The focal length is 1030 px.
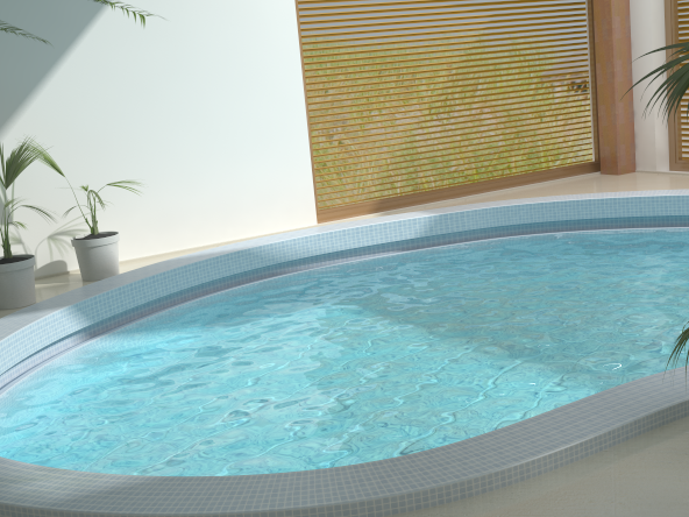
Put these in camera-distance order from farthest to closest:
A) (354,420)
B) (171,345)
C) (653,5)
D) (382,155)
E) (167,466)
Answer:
(382,155)
(653,5)
(171,345)
(354,420)
(167,466)

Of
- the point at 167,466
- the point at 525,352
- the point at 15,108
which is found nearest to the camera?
the point at 167,466

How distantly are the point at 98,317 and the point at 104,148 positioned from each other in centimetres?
207

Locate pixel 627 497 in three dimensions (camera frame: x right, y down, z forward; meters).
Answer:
(1.06, 0.89, 3.82)

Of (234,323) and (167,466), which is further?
(234,323)

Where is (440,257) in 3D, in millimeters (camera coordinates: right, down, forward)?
(914, -5, 9801)

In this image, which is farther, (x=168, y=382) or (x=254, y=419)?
(x=168, y=382)

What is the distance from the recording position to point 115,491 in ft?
13.6

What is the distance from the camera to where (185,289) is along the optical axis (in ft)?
29.6

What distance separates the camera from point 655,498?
12.4 ft

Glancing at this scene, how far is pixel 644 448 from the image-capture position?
425 cm

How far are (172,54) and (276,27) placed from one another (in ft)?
3.67

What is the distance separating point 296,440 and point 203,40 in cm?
540

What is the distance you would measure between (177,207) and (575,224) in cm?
400

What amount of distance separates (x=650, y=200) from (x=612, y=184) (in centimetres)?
153

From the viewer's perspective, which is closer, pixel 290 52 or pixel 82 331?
pixel 82 331

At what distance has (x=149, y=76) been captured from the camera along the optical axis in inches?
377

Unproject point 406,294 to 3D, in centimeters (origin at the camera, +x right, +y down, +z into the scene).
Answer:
(51, 29, 848)

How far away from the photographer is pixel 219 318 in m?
8.27

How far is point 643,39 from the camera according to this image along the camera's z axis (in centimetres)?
1204

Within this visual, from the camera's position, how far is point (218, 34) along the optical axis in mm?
9865

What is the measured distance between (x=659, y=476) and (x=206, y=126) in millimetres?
6802

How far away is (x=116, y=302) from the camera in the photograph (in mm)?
8182
